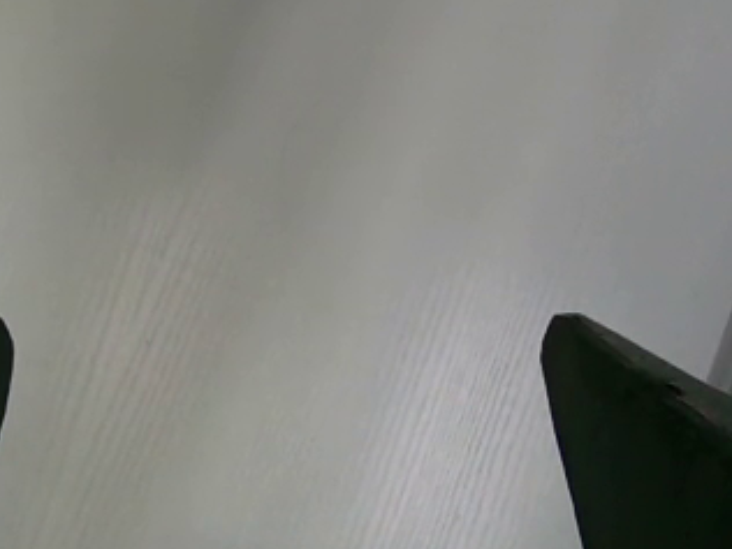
pixel [205, 96] camera depth = 423 mm
lens-to-pixel [242, 318] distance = 427 mm
3D distance between pixel [242, 318] and pixel [107, 320] = 64 mm
spatial distance pixel [205, 96] to pixel [140, 63] = 35 mm
pixel [337, 452] depth value = 430 mm
pixel [283, 543] z distance from camera = 431 mm
